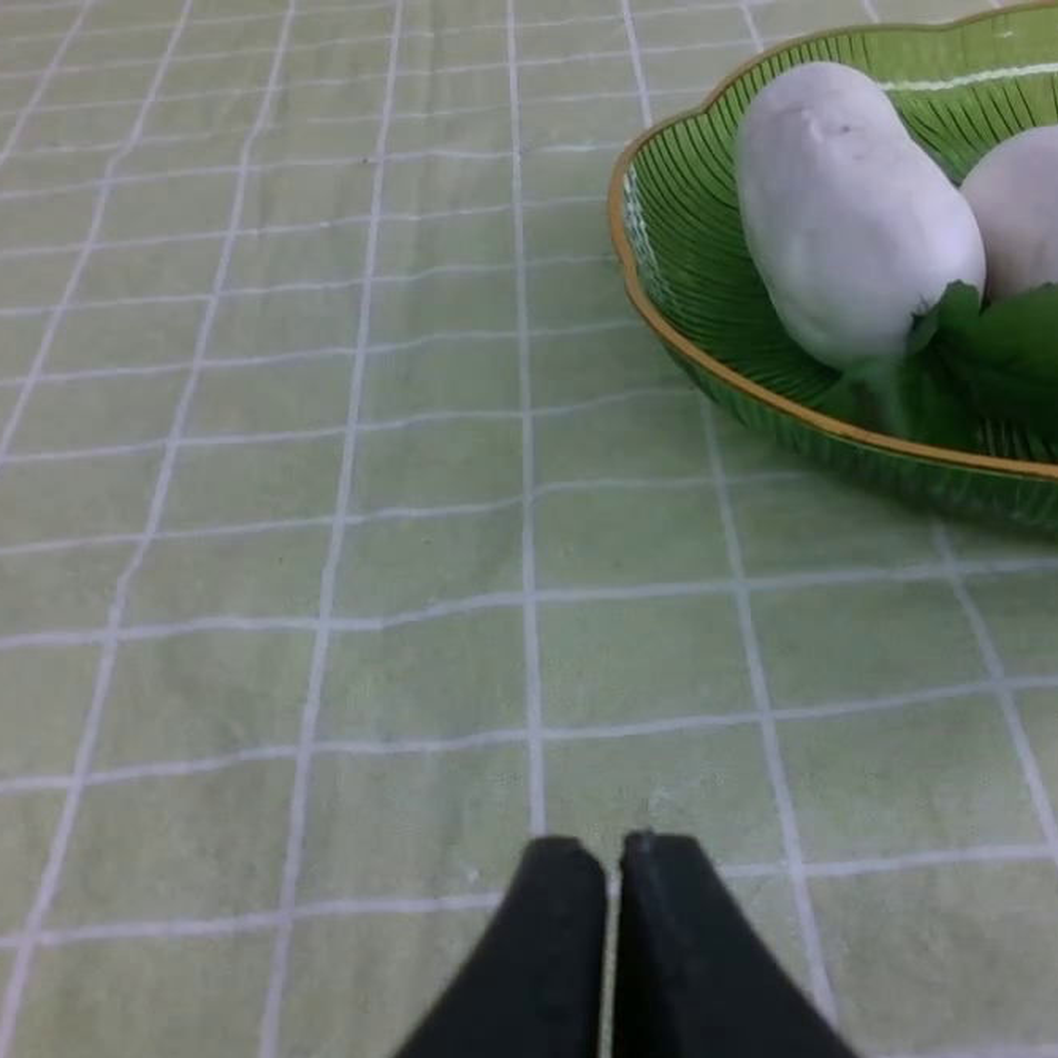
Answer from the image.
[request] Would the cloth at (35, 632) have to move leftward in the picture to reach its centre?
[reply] no
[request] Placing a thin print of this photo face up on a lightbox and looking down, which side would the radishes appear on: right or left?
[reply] right
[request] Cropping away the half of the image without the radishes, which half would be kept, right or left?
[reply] right
